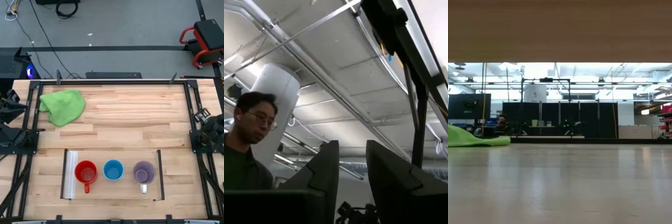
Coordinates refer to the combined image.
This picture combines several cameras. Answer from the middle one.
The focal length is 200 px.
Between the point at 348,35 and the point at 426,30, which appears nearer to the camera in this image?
the point at 426,30

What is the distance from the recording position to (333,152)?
8.9cm

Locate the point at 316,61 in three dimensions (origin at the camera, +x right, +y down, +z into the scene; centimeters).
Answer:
(-26.1, -67.9, 270.6)

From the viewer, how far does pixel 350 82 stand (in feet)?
9.519

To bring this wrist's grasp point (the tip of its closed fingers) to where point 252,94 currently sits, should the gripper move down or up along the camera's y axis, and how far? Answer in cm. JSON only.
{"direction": "up", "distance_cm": 10.0}

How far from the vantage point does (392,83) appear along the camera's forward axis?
2.642 m

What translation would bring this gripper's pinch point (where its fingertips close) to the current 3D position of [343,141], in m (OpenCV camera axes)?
(0.156, 0.647, 4.540)

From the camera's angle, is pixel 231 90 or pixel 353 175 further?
pixel 353 175

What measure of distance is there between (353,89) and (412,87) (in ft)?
7.207

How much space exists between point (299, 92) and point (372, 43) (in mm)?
1767

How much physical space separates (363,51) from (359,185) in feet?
11.537

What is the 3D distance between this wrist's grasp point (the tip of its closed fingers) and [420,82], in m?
0.885

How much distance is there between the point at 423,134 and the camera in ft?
2.768

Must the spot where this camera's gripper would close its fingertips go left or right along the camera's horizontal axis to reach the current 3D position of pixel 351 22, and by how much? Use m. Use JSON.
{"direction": "right", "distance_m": 0.152}

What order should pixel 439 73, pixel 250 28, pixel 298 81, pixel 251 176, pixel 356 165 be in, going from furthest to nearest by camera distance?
pixel 356 165 → pixel 298 81 → pixel 250 28 → pixel 439 73 → pixel 251 176

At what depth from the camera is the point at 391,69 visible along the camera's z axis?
7.846ft

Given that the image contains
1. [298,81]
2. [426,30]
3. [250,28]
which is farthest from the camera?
[298,81]

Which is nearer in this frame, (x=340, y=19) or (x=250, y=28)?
(x=340, y=19)

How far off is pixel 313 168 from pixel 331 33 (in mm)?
2351

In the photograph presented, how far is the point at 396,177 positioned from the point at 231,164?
0.892 meters

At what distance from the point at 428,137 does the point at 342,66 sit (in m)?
1.733

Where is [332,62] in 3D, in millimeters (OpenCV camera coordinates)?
(-44, -649, 2652)

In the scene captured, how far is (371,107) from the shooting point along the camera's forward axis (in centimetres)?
327.5

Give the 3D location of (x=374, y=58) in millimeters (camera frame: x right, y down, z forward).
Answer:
(457, -631, 2362)

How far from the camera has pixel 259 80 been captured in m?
2.988

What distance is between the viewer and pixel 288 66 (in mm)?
3031

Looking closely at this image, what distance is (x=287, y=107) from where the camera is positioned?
2931 mm
